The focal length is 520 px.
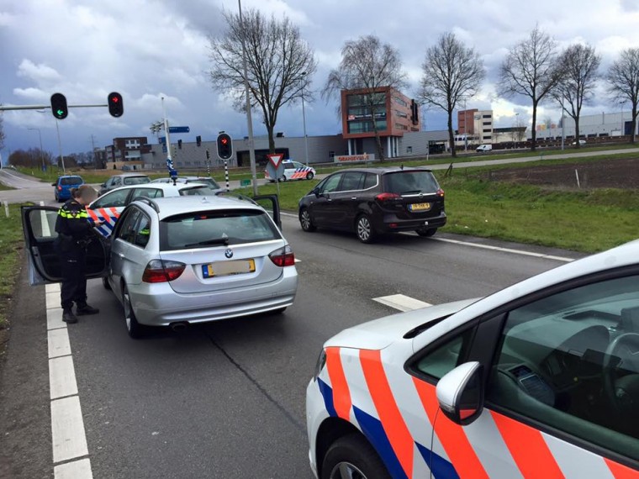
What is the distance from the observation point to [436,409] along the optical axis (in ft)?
6.01

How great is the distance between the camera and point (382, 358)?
2188mm

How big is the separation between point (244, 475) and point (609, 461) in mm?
2299

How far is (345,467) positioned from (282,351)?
9.67 ft

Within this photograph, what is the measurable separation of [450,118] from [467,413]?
60228 mm

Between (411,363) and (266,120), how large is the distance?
172 ft

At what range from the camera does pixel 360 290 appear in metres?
7.56

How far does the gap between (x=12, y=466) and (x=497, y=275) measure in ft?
22.5

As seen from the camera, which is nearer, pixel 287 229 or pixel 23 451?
pixel 23 451

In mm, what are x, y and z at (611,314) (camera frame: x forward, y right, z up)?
(1644, 932, -240)

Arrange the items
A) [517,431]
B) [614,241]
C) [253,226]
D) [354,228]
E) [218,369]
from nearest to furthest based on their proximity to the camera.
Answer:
[517,431] < [218,369] < [253,226] < [614,241] < [354,228]

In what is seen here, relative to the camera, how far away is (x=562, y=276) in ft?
5.15

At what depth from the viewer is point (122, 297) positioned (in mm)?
6047

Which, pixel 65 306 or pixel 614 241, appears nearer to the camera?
pixel 65 306

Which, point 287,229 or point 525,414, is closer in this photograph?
point 525,414

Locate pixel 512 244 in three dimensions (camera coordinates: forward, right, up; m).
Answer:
(10.77, 4.03, -0.11)

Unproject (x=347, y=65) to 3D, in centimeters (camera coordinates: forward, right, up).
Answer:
(5816, 318, 1961)

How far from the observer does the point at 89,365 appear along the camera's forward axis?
5000 millimetres

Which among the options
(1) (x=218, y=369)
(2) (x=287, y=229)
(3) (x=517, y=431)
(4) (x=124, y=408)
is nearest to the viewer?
(3) (x=517, y=431)

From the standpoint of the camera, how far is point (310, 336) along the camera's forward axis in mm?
5594

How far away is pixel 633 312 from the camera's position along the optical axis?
1593 millimetres

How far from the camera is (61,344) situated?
5680 millimetres

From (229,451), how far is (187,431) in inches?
17.8
